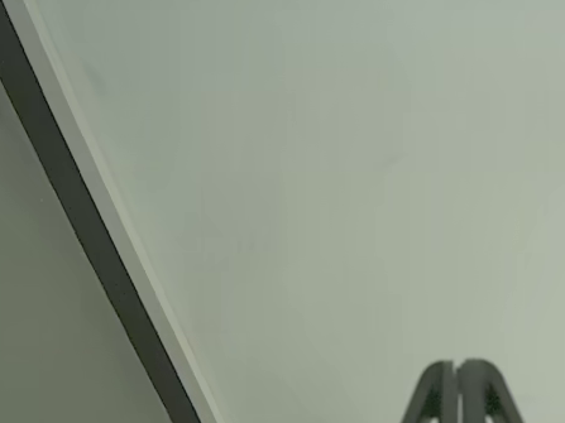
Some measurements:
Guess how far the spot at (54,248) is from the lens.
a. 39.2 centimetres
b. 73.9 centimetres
b

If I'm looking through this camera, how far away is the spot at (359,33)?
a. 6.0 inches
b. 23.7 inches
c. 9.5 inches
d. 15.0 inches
b

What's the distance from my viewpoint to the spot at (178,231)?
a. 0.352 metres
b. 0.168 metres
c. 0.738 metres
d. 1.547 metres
c

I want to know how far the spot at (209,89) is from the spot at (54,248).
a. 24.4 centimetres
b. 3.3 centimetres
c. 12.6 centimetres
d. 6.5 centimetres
a

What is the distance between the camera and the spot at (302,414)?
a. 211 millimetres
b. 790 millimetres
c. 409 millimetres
b

